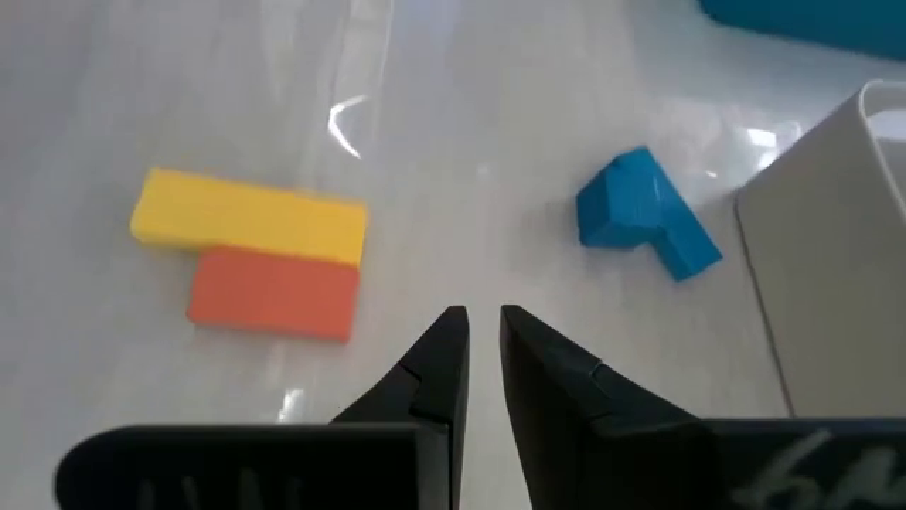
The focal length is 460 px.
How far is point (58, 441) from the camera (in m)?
0.15
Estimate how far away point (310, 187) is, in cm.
21.2
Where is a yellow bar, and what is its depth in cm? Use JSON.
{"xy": [251, 213], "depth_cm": 18.5}
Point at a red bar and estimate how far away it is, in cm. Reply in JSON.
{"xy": [272, 292], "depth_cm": 17.6}
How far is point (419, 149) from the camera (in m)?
0.23
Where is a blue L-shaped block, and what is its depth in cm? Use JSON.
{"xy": [644, 211], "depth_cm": 21.8}
